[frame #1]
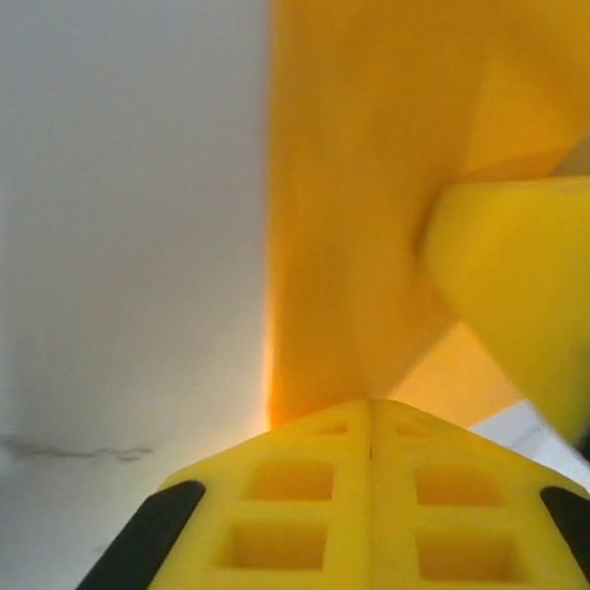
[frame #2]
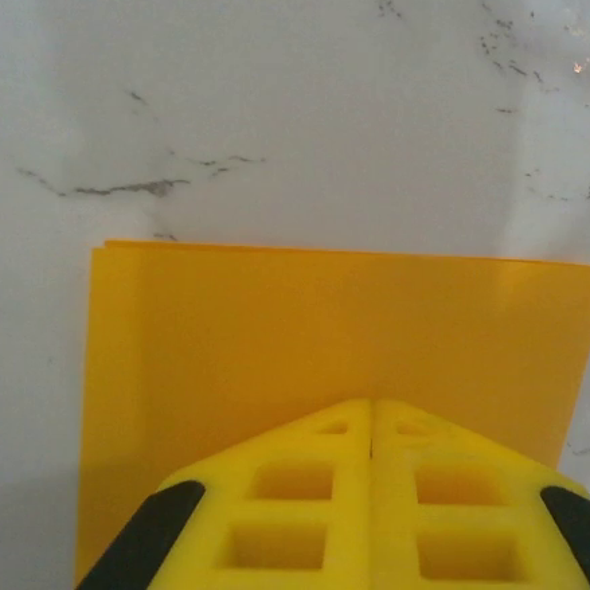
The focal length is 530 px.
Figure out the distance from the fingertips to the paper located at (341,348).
0.7 inches.
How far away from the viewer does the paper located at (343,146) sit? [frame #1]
2.9 inches.
